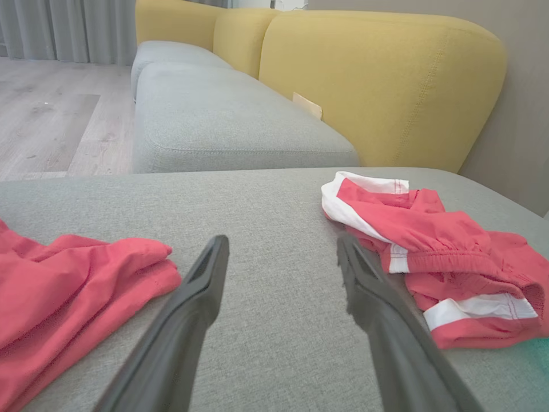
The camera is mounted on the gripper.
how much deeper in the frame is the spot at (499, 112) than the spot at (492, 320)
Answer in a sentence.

How much farther the spot at (499, 112) is than the spot at (492, 320) from the camera: 54.0 cm.

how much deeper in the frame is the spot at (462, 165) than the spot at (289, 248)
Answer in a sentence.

How much farther the spot at (462, 165) is than the spot at (289, 248) from the camera: 57.6 cm.

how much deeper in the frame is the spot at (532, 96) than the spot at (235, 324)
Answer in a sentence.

How much farther the spot at (532, 96) is than the spot at (235, 324) from the camera: 48.1 cm.

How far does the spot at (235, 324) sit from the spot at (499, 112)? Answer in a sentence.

Going straight from the spot at (499, 112) to the spot at (235, 324) covers 92.5 cm.

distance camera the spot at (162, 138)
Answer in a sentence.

The camera is separated from the spot at (162, 138) by 60.3 cm.

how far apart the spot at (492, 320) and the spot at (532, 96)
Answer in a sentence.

The estimated distance from the spot at (532, 96) to the spot at (492, 320) is 76.8 cm.

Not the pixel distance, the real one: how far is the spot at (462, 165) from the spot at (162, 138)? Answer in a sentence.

As the crow flies, the spot at (462, 165) to the spot at (162, 138) is 86.1 cm.

